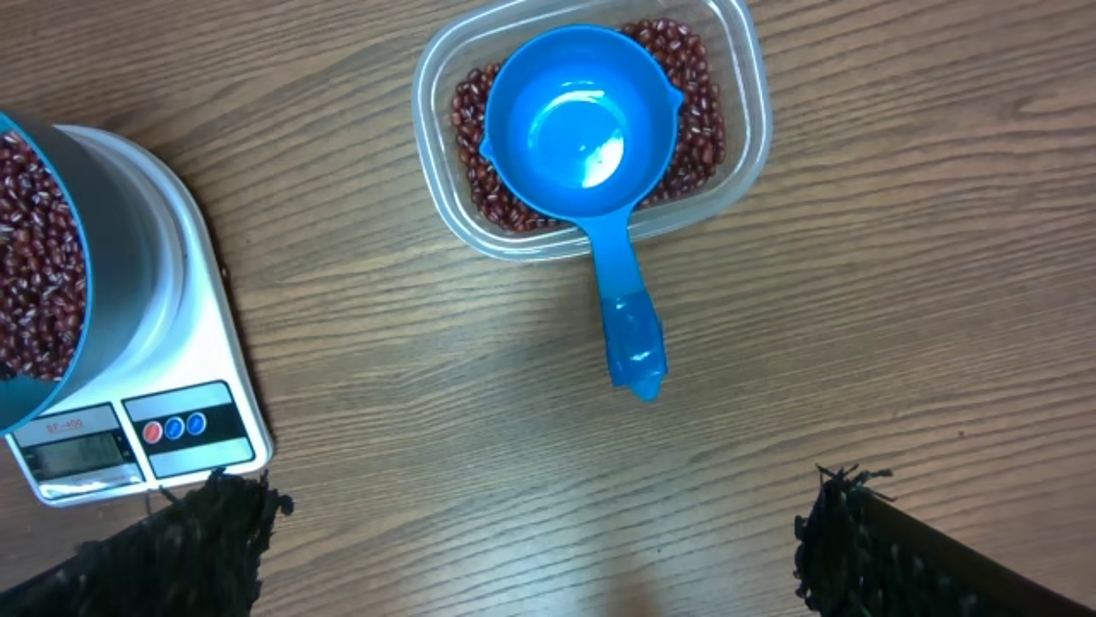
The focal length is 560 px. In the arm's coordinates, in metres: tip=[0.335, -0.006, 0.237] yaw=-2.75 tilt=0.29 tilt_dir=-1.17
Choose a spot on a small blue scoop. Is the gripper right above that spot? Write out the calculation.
Small blue scoop: at (584, 101)
Where the gripper would land: (546, 308)
Offset right in the image: about 0.019 m
Offset up in the image: about 0.114 m
Image right, in the arm's axes = (cos(yaw), sin(yaw)) = (cos(-2.75), sin(-2.75)) = (-0.924, -0.382)
Image up, in the arm's axes = (-sin(yaw), cos(yaw)) = (0.382, -0.924)
Move = offset right * image right + offset up * image up = 0.019 * (-0.924, -0.382) + 0.114 * (0.382, -0.924) = (0.026, -0.113) m
Target = tip + move = (0.335, -0.006) + (0.026, -0.113) = (0.361, -0.119) m
Distance to move = sqrt(0.026^2 + (-0.113)^2) = 0.116 m
Lined up (within 0.02 m)? 0.116 >= 0.02, so no
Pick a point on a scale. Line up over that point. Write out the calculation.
Scale: at (161, 422)
Where the gripper would land: (546, 308)
Offset right in the image: about -0.234 m
Offset up in the image: about -0.069 m
Image right, in the arm's axes = (cos(yaw), sin(yaw)) = (cos(-2.75), sin(-2.75)) = (-0.924, -0.382)
Image up, in the arm's axes = (-sin(yaw), cos(yaw)) = (0.382, -0.924)
Move = offset right * image right + offset up * image up = -0.234 * (-0.924, -0.382) + (-0.069) * (0.382, -0.924) = (0.190, 0.153) m
Target = tip + move = (0.335, -0.006) + (0.190, 0.153) = (0.525, 0.147) m
Distance to move = sqrt(0.190^2 + 0.153^2) = 0.244 m
Lined up before moving (within 0.02 m)? 0.244 >= 0.02, so no
